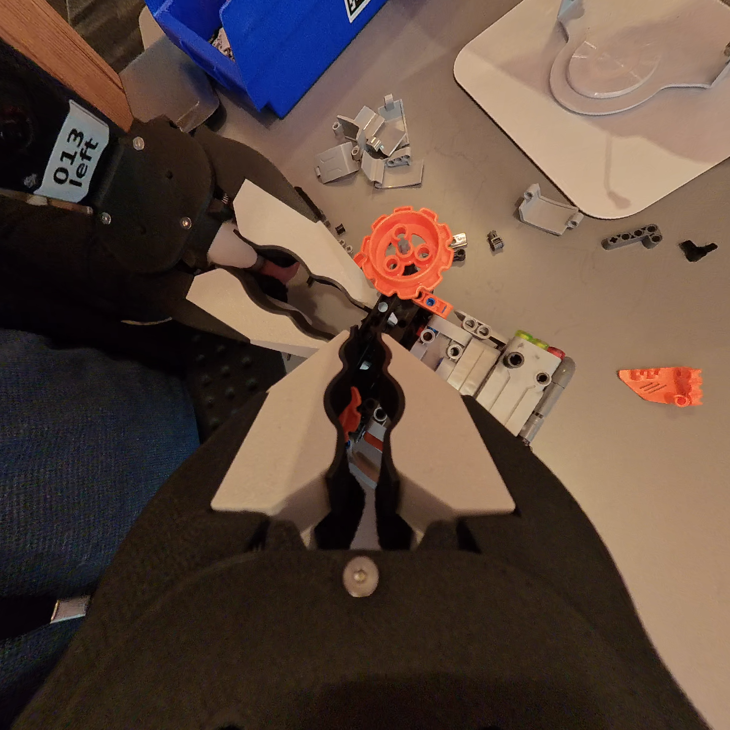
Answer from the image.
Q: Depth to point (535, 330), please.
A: Estimated at 23.7 cm.
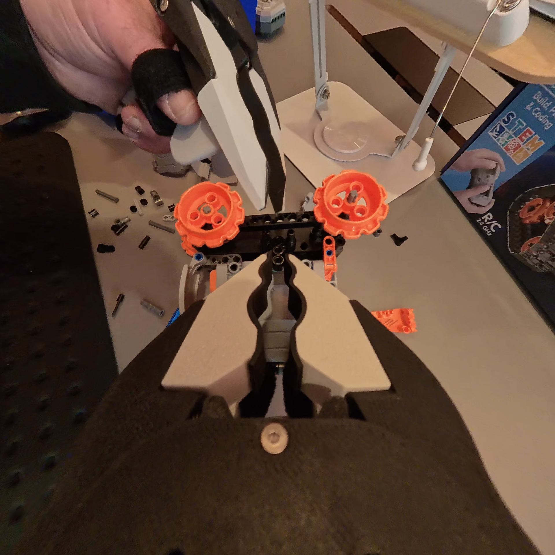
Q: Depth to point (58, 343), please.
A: Estimated at 20.6 cm.
